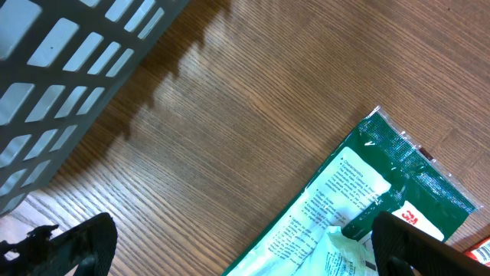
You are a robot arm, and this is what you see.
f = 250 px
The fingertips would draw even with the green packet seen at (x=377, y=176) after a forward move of 4.5 inches.
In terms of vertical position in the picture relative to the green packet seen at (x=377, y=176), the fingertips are further down.
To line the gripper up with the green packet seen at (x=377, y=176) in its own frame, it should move 4.6 inches to the right and 2.2 inches down.
